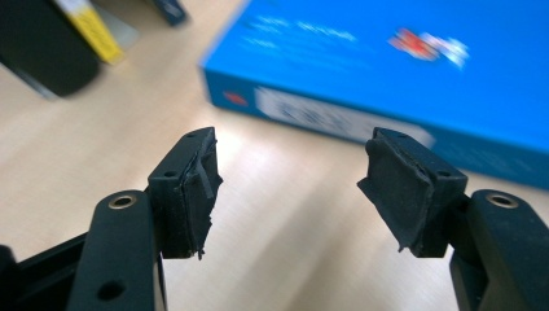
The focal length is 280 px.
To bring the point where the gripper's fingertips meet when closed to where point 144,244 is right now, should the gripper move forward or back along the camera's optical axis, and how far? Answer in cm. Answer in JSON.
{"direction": "back", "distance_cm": 5.1}

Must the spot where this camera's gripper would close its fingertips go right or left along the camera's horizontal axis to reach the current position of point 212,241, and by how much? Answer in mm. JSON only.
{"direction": "left", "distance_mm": 35}

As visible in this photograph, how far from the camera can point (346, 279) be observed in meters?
0.122

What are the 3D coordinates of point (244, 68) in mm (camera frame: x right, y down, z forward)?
(-16, -46, 147)

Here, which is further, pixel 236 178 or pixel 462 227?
pixel 236 178

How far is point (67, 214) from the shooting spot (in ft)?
0.497

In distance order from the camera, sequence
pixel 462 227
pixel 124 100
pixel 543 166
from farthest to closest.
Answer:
pixel 124 100 → pixel 543 166 → pixel 462 227

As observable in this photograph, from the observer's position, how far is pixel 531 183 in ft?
0.420

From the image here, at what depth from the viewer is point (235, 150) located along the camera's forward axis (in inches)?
6.30

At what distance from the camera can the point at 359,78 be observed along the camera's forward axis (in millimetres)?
136

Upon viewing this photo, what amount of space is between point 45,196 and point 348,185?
0.554 ft

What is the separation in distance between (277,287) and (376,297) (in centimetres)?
4.2

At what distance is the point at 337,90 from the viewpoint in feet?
0.439

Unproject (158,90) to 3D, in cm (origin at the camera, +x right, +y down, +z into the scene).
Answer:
(-7.9, -4.5, 19.1)

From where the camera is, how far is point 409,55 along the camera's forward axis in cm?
13.9

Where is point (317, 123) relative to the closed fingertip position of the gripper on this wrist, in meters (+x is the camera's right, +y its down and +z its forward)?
(0.018, -0.012, 0.042)

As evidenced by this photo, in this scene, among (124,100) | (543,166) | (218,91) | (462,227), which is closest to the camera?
(462,227)

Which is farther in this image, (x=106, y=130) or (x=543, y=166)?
(x=106, y=130)

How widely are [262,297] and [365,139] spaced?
0.298 feet

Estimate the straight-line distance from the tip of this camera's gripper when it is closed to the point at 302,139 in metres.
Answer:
0.053

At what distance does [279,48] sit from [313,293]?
0.122 metres

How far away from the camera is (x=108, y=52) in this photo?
0.201 meters

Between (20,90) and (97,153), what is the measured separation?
0.100 metres

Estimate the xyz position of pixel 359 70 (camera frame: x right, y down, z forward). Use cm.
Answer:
(4.2, -4.2, 13.8)

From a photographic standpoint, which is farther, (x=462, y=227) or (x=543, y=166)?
(x=543, y=166)

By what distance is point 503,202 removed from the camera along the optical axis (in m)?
0.067

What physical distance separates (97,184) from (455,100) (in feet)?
0.619
